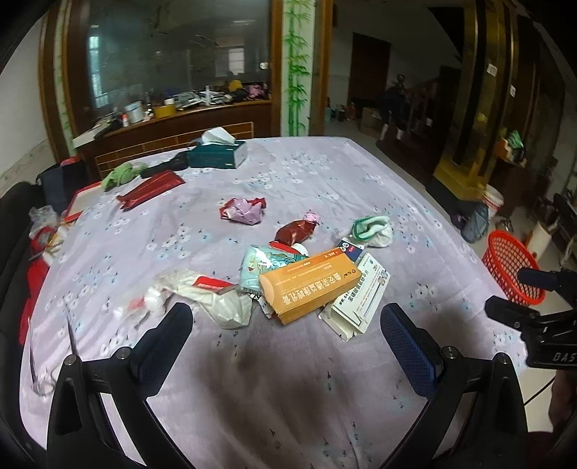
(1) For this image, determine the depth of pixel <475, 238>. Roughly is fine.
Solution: about 1.40 m
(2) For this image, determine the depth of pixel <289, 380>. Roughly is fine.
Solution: about 0.20 m
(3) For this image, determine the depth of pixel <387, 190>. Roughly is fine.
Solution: about 0.48 m
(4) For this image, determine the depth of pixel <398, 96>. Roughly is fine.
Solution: about 2.24 m
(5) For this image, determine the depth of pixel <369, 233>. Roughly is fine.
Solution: about 0.29 m
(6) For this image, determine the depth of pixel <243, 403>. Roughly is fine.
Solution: about 0.17 m
